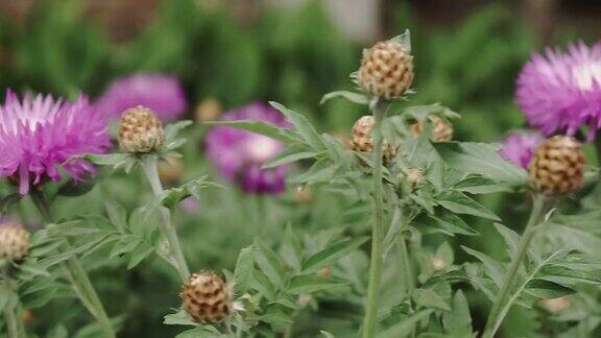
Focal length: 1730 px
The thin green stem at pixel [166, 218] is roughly 0.4 centimetres across.
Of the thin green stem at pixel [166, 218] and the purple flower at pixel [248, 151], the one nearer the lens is the thin green stem.
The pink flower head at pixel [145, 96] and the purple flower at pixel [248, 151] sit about 12.4 centimetres from each other.
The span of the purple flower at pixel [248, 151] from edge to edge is 5.0 centimetres.
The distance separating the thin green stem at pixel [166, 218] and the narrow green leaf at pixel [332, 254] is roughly 6.2 centimetres.
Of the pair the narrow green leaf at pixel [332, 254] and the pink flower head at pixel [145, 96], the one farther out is the pink flower head.
